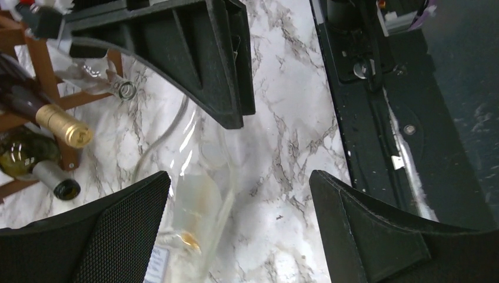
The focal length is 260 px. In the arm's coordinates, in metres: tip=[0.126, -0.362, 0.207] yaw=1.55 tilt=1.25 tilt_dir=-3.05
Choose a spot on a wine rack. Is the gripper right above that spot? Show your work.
Wine rack: at (13, 38)
Spot straight below the gripper: (293, 211)
Offset right in the picture ≈ -0.303 m
Offset up in the picture ≈ 0.200 m
Picture right, in the arm's axes = (cos(yaw), sin(yaw)) = (cos(1.55), sin(1.55)) = (0.021, 1.000)
Picture up, in the arm's axes = (-sin(yaw), cos(yaw)) = (-1.000, 0.021)
Move = offset right × picture right + offset up × picture up = -0.303 × (0.021, 1.000) + 0.200 × (-1.000, 0.021) = (-0.206, -0.299) m
Goal = tip + move = (0.126, -0.362) + (-0.206, -0.299) = (-0.080, -0.661) m
Length of the move = √((-0.206)² + (-0.299)²) = 0.363 m
Lined up (within 0.02 m)? 0.363 ≥ 0.02, so no
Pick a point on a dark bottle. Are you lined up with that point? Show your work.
Dark bottle: at (30, 154)
Spot straight below the gripper: (293, 211)
Offset right in the picture ≈ -0.353 m
Offset up in the picture ≈ 0.080 m
Picture right, in the arm's axes = (cos(yaw), sin(yaw)) = (cos(1.55), sin(1.55)) = (0.021, 1.000)
Picture up, in the arm's axes = (-sin(yaw), cos(yaw)) = (-1.000, 0.021)
Move = offset right × picture right + offset up × picture up = -0.353 × (0.021, 1.000) + 0.080 × (-1.000, 0.021) = (-0.087, -0.351) m
Goal = tip + move = (0.126, -0.362) + (-0.087, -0.351) = (0.039, -0.713) m
Length of the move = √((-0.087)² + (-0.351)²) = 0.362 m
Lined up (within 0.02 m)? 0.362 ≥ 0.02, so no
